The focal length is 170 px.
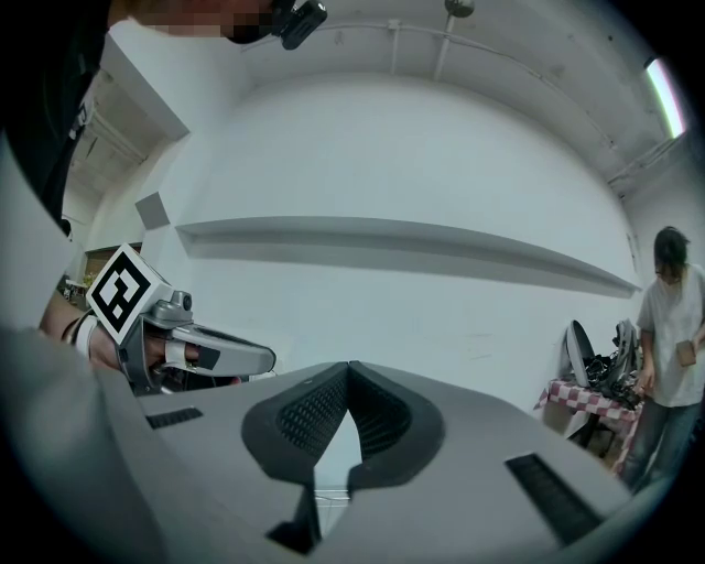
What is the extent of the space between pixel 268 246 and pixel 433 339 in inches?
34.37

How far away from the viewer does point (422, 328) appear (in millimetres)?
652

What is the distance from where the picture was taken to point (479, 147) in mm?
625

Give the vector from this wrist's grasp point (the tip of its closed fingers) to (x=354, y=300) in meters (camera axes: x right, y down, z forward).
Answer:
(0.020, 0.028, 0.584)

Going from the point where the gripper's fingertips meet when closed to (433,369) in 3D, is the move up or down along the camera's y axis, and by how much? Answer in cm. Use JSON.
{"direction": "down", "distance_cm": 32.4}

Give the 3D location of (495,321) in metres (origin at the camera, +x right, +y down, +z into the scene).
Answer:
(0.679, 0.190, 0.630)

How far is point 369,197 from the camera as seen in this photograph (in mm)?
605

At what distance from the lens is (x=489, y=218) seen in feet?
1.839

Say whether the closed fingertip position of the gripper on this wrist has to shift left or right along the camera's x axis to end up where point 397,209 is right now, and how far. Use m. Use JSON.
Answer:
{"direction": "right", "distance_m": 0.181}

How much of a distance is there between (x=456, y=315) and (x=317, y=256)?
2.202 feet

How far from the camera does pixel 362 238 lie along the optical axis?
0.737 m

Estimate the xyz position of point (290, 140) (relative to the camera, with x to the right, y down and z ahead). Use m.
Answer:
(-0.319, -0.738, 0.695)

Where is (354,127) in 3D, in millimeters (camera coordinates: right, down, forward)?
(16, -790, 678)

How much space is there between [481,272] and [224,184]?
138.5cm

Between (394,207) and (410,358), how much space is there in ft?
1.989

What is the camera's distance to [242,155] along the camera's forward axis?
0.716 meters

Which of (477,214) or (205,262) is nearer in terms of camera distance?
(477,214)

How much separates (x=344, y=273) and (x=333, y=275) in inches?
1.92

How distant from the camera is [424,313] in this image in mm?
663

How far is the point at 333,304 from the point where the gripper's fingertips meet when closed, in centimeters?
59.1

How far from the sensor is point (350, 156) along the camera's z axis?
645 mm

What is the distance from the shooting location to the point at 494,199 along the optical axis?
573mm

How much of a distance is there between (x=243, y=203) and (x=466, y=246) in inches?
41.88
